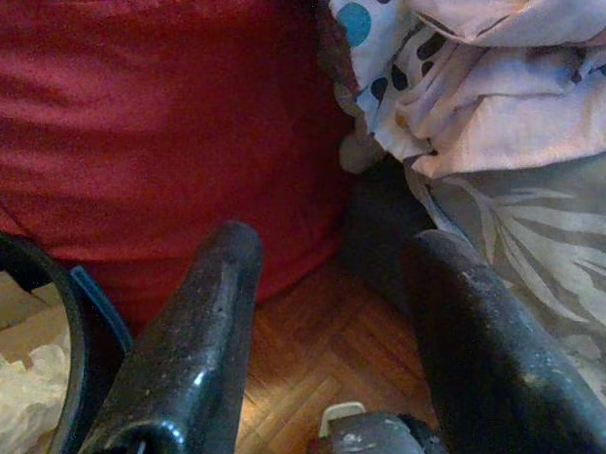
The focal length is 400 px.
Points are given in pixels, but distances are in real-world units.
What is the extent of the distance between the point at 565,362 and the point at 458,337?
17 mm

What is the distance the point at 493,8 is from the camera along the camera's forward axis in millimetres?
206

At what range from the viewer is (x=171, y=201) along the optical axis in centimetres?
36.0

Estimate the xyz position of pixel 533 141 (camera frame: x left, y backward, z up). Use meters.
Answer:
(-0.141, -0.239, 0.052)

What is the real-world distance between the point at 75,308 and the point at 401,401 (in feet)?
1.40

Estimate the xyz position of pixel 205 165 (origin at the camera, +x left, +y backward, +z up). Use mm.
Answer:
(90, -359, 56)

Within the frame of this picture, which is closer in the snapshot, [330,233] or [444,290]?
[444,290]

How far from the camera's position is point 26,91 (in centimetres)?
22.9

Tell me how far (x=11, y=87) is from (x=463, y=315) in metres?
0.27

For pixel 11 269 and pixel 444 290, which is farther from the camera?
pixel 11 269

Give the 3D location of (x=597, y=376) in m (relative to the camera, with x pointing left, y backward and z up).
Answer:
(-0.258, -0.341, -0.131)

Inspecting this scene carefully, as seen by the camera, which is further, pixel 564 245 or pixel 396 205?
pixel 396 205

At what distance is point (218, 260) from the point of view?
0.255 ft

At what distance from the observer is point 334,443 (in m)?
0.22

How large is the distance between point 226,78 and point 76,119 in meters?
0.12

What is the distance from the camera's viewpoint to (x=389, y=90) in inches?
12.46

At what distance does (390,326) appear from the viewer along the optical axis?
589mm

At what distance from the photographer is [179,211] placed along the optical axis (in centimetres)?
37.3

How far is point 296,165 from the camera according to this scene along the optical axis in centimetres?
45.9

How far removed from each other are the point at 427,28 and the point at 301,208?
287mm

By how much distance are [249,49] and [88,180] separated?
0.16 m

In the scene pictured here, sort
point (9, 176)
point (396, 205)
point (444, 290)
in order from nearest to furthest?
point (444, 290), point (9, 176), point (396, 205)

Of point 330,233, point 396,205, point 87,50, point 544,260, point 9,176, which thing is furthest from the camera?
point 330,233
